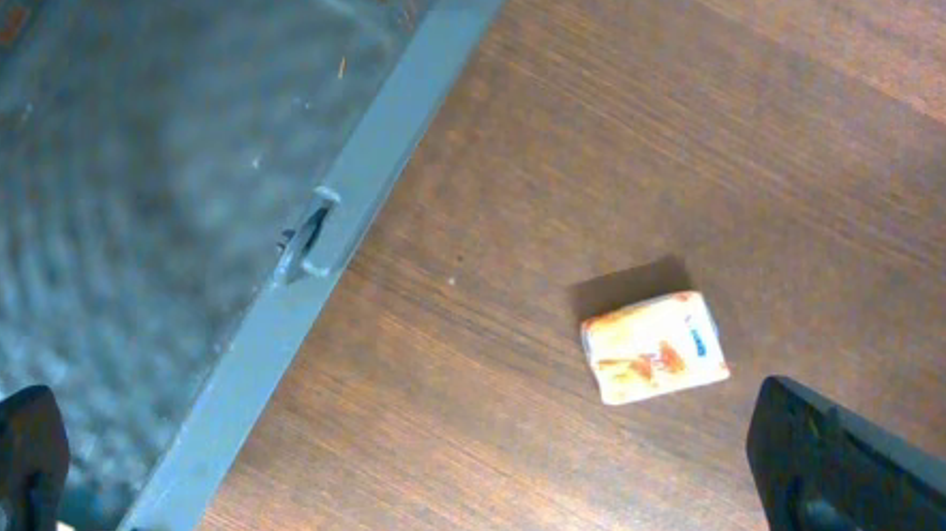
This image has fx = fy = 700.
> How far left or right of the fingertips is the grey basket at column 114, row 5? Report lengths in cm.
That's 19.6 cm left.
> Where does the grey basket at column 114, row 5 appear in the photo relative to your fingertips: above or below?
In the photo, the grey basket at column 114, row 5 is above the fingertips.
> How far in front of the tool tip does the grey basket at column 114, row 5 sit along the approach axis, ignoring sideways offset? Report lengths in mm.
Approx. 383 mm.
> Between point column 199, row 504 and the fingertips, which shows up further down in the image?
Point column 199, row 504 is further down in the image.
